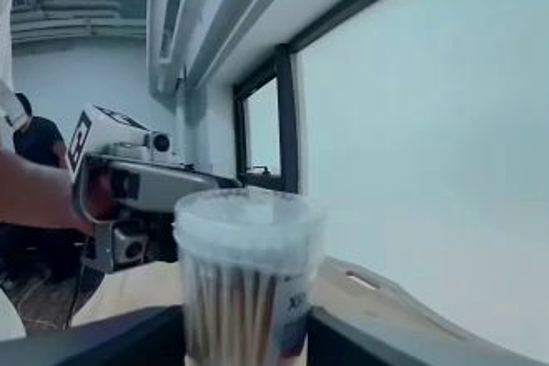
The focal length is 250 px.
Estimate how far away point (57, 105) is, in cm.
230.5
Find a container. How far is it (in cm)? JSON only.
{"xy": [245, 285], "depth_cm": 7.1}
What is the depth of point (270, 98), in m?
1.79
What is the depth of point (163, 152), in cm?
24.4
